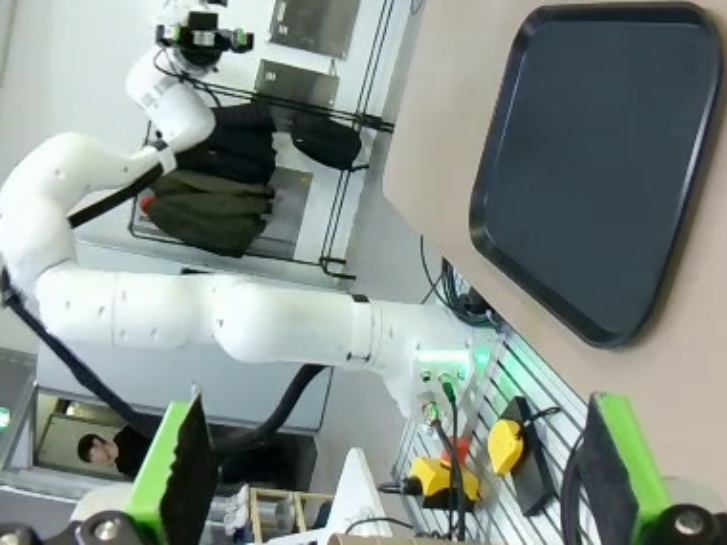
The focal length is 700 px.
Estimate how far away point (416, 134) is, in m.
1.044
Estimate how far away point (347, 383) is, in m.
4.164
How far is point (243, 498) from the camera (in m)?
3.526
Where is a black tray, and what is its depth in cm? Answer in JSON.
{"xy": [609, 90], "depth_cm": 55.8}
